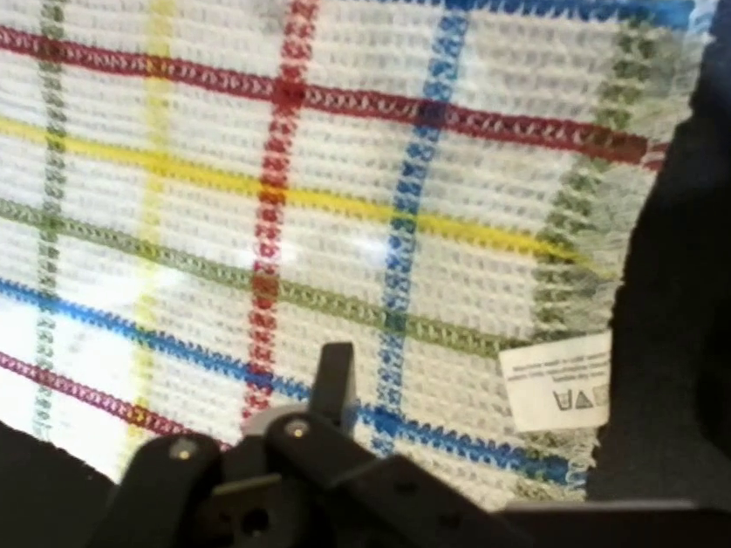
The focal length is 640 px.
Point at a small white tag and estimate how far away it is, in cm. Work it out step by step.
Location: (556, 373)
Edge pixels: (508, 396), (609, 378)
Apparent size = √((609 - 508)² + (396 - 378)²) = 103 px
True size ≈ 2.6 cm
Depth = focal length · true size / apparent size = 640 · 2.6 / 103 = 16.2 cm
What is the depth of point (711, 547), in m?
0.088
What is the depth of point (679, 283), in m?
0.153
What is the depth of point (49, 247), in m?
0.218
